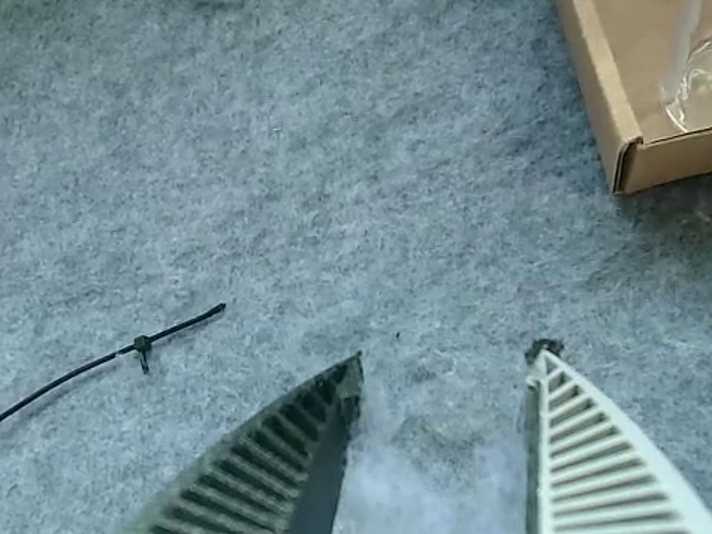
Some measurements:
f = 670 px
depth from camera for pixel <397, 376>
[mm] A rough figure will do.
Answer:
approx. 218 mm
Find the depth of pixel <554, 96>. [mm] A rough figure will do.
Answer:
approx. 223 mm
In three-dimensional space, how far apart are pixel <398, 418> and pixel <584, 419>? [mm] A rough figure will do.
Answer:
approx. 113 mm
